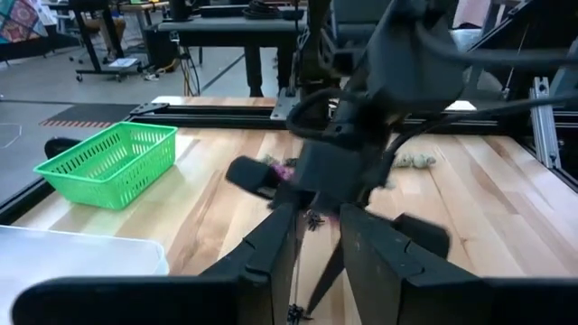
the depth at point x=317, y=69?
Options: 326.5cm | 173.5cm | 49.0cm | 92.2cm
49.0cm

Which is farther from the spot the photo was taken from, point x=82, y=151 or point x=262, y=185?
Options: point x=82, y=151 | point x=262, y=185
point x=82, y=151

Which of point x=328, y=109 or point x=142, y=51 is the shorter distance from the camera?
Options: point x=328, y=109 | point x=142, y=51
point x=328, y=109

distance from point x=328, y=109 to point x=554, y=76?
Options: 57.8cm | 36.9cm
36.9cm

